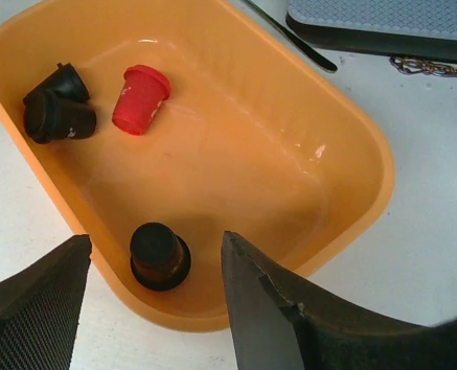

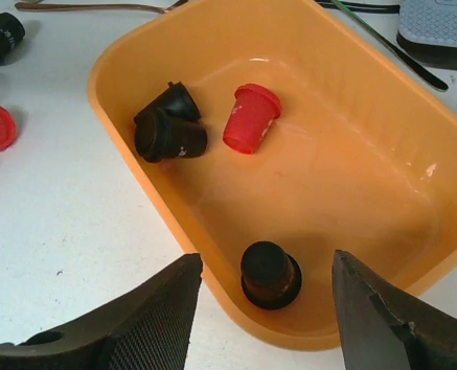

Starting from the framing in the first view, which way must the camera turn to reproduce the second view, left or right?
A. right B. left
B. left

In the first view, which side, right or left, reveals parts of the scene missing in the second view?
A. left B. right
B. right

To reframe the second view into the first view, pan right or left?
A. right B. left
A. right

